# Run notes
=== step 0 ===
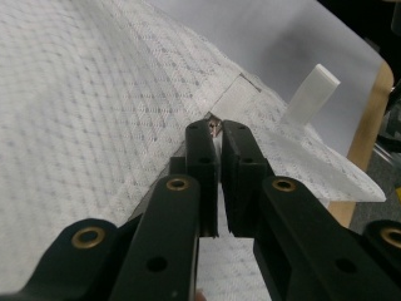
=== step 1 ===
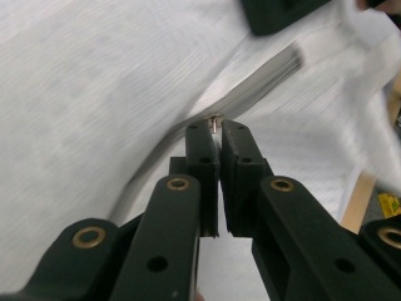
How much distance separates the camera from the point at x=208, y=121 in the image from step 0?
approx. 14.3 centimeters
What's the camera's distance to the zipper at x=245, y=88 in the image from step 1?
approx. 16.6 centimeters
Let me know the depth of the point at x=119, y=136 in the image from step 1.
approx. 12.2 centimeters
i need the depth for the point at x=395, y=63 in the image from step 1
approx. 27.9 centimeters
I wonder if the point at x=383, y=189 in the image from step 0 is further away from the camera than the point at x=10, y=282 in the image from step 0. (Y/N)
Y
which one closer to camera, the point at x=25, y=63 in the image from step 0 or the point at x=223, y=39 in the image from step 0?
the point at x=25, y=63 in the image from step 0
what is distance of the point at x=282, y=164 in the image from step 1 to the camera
approx. 16.4 centimeters
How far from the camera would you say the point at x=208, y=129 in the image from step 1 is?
approx. 11.0 centimeters
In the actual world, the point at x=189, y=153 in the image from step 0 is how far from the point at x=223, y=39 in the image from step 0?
approx. 15.2 centimeters
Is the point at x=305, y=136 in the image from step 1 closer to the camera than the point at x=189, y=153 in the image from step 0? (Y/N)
N
